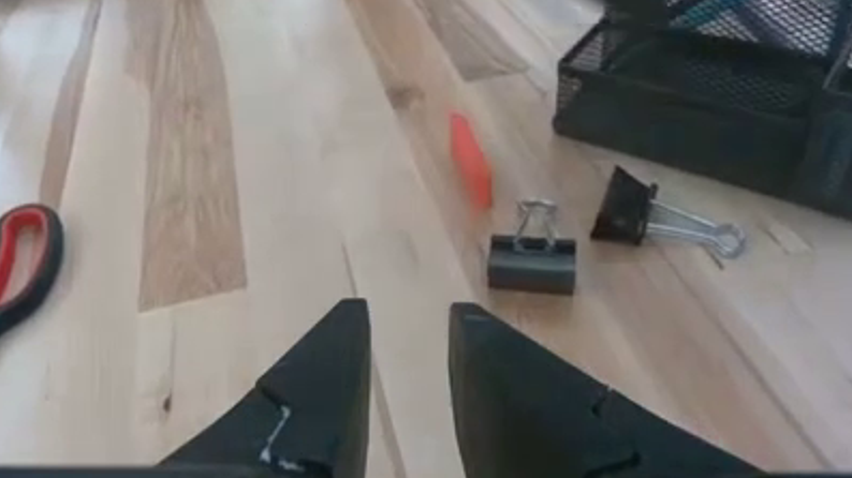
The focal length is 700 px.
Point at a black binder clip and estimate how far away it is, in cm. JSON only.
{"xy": [529, 258], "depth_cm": 26.4}
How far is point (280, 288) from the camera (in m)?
0.288
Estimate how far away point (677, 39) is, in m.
0.282
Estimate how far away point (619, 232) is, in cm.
28.0
